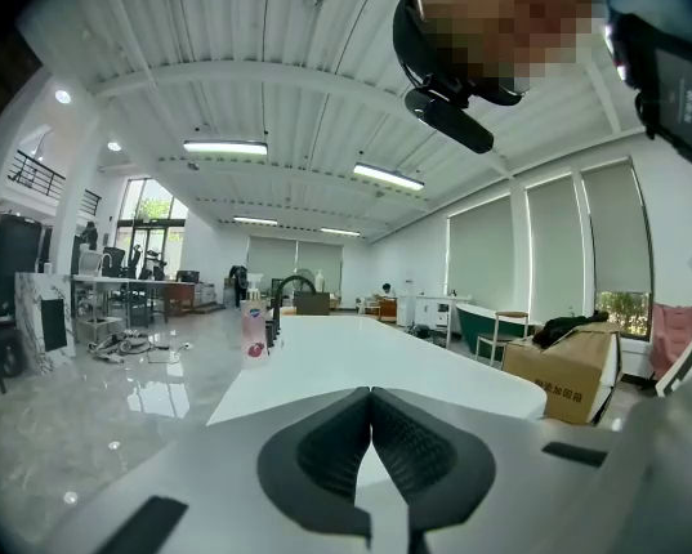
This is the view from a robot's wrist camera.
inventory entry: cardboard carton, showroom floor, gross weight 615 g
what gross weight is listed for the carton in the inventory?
615 g
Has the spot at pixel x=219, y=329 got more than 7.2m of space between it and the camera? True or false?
False
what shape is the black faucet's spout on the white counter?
it's curved over in an arch.
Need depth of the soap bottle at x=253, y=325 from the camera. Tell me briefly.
0.49m, roughly.
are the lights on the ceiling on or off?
switched on
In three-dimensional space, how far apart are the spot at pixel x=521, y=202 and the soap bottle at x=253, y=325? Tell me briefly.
Looks like 3.63m.
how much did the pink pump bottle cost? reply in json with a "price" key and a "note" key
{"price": null, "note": "can't tell the price from the photo"}
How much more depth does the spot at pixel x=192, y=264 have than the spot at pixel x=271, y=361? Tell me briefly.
Around 4.50m, I think.
